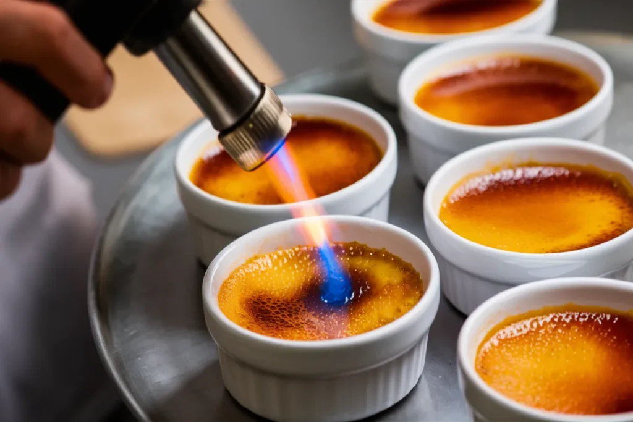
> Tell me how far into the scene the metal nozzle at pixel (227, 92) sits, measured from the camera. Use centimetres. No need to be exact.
47 cm
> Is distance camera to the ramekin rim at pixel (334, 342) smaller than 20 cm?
No
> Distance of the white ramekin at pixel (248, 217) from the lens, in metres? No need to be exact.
0.55 m
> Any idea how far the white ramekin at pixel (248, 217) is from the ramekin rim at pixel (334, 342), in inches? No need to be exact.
4 in
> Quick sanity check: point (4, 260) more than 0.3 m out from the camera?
Yes
